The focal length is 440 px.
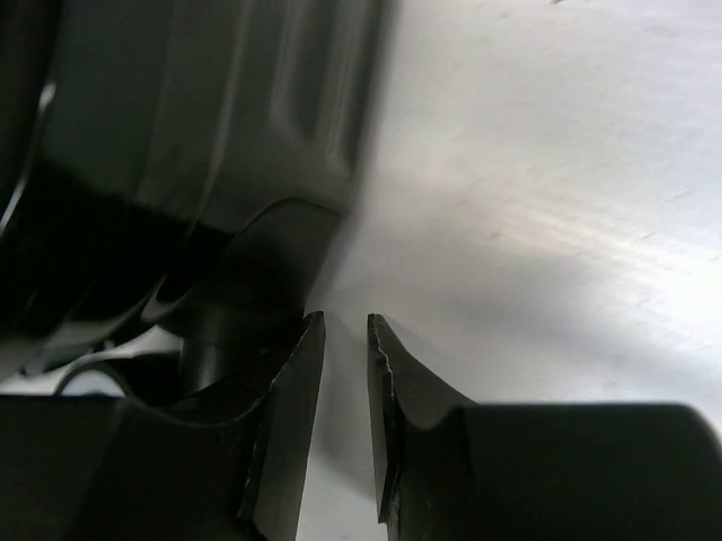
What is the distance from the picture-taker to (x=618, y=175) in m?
0.125

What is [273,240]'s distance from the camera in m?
0.120

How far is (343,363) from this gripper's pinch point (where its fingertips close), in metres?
0.014

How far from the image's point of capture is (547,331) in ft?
0.430

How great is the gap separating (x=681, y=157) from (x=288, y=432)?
126mm

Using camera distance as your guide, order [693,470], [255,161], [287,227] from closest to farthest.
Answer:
[693,470]
[255,161]
[287,227]

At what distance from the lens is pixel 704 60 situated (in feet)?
0.387

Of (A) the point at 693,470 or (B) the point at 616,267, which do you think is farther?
(B) the point at 616,267

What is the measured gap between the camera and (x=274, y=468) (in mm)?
85

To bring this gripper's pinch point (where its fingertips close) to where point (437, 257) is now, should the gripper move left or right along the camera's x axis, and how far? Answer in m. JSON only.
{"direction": "right", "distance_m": 0.031}

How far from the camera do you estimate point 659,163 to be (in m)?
0.121

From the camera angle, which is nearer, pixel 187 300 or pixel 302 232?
pixel 187 300

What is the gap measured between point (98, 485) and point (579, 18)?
158mm

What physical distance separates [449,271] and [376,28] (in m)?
0.083

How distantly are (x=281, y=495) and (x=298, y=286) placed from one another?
0.219 ft

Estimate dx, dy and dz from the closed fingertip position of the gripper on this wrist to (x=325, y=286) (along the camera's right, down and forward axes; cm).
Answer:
(-0.6, -1.3, 0.7)

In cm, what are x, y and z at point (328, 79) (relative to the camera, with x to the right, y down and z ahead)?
(-0.9, -5.6, 12.4)

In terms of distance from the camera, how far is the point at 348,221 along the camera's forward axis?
155 mm

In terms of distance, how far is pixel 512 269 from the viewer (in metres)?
0.135

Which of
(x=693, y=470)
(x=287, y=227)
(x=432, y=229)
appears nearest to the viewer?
(x=693, y=470)

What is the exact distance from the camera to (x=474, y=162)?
14.0cm

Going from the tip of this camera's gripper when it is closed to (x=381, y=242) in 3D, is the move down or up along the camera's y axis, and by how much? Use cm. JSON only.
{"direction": "up", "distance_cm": 2.8}

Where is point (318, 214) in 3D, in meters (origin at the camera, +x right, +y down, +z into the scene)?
(-0.013, -0.019, 0.135)

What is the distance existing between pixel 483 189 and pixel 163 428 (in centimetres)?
12.0

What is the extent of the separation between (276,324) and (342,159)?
5.6cm

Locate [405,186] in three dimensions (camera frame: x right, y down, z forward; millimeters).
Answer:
(15, -30, 148)
